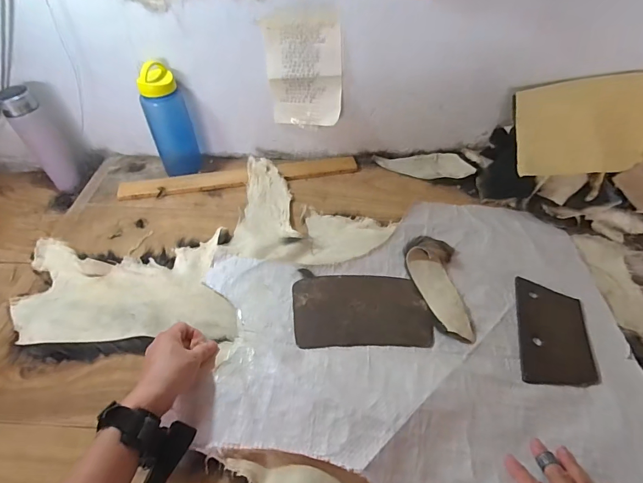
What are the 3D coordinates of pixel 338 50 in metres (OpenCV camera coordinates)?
(0.030, -0.339, 0.685)

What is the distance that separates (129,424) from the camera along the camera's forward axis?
393mm

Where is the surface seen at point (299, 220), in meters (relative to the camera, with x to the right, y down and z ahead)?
(-0.043, -0.041, 0.740)

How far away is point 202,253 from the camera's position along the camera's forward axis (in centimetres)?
67.3

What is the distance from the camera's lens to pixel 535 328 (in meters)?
0.566

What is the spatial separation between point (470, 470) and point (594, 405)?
0.190 m

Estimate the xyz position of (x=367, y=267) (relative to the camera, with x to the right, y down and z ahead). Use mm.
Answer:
(77, 43, 649)

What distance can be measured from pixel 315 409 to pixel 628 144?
0.685 m

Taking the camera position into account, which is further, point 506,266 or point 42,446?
point 506,266

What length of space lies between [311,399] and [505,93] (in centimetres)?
66.2

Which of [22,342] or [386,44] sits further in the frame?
[386,44]

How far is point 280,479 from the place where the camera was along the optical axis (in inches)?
17.15

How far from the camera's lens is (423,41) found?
68.8 centimetres

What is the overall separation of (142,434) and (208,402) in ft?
0.332

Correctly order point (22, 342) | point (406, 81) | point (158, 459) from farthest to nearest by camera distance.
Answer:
point (406, 81) → point (22, 342) → point (158, 459)

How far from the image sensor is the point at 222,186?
2.678 ft

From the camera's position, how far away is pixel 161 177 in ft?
2.735

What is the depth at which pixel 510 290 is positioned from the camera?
24.29 inches

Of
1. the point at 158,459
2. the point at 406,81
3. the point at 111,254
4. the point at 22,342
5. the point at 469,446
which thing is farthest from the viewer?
the point at 406,81

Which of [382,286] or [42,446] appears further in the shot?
[382,286]

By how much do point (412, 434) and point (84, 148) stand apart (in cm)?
85.7

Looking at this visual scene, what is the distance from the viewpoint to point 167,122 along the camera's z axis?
77.0 centimetres

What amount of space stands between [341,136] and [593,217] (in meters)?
0.499
